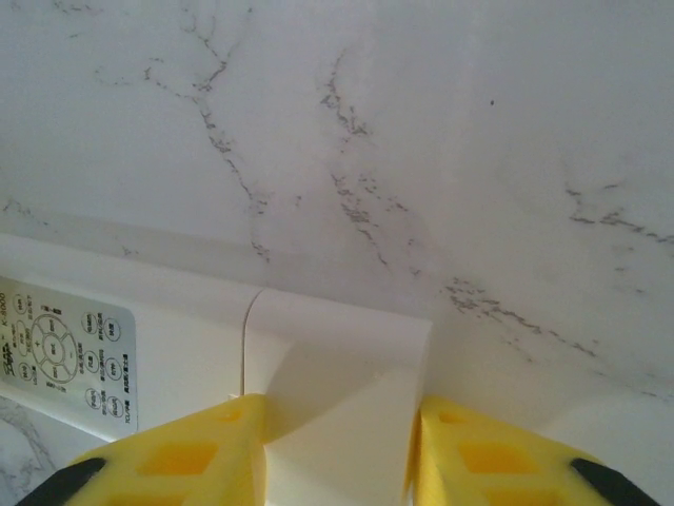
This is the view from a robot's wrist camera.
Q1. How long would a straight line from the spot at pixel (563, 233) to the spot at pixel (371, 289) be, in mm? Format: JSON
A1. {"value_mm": 42}

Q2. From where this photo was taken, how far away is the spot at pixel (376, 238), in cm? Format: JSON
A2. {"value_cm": 9.4}

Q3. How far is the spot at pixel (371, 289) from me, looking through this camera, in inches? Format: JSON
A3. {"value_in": 3.8}

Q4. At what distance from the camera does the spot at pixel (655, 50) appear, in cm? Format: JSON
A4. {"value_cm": 7.0}

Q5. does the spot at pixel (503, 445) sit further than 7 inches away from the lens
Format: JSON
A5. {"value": false}

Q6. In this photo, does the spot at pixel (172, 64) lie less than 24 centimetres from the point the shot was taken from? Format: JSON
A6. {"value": true}

